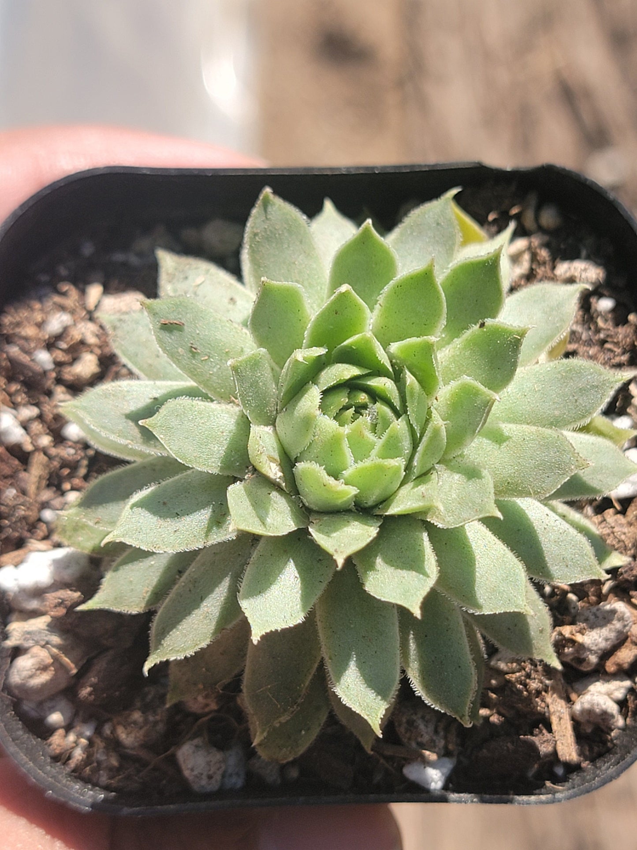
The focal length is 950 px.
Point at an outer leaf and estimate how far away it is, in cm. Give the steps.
Position in the image: (359, 645)
Edge pixels: (341, 570), (379, 733)
Apparent size = √((379 − 341)² + (733 − 570)²) = 167 px
Real size ≈ 1.7 cm
Depth = focal length × real size ÷ apparent size = 950 × 1.7 ÷ 167 = 9.7 cm
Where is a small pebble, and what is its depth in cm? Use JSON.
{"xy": [201, 765], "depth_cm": 10.9}
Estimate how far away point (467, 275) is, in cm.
10.0
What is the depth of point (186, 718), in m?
0.112
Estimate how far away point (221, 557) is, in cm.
10.1
